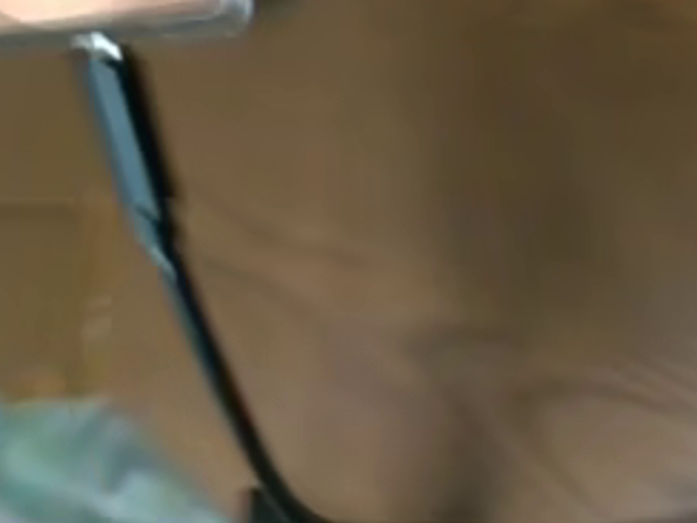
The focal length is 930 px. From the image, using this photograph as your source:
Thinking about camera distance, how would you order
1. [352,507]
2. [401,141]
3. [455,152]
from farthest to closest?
[352,507] → [401,141] → [455,152]

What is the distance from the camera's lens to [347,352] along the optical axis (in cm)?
64.2

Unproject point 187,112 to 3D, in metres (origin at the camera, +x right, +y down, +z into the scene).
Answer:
(-0.138, -0.129, 0.826)

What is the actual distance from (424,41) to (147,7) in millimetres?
485

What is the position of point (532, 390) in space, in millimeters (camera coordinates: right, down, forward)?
(103, 71, 506)

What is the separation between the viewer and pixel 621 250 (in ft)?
1.498

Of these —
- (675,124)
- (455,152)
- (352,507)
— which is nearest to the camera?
(675,124)

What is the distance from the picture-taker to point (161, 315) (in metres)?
0.871

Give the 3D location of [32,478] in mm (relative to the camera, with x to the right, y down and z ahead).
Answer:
(-351, 244, 1059)

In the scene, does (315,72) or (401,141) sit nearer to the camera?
(401,141)

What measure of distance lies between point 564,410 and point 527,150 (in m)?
0.143

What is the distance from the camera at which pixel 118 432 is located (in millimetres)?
1109

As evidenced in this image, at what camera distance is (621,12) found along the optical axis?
1.495 feet

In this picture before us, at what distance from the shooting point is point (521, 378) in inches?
20.15

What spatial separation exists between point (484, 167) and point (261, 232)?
24.6cm

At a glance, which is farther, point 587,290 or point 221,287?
point 221,287

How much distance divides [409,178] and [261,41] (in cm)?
20.9

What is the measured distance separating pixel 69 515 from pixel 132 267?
1.177ft

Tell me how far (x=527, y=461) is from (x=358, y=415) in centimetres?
15.6

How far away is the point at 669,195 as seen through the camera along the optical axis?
433 mm

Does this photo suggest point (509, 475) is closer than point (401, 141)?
Yes

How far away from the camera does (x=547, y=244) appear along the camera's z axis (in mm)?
495

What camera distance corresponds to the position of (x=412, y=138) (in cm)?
58.4
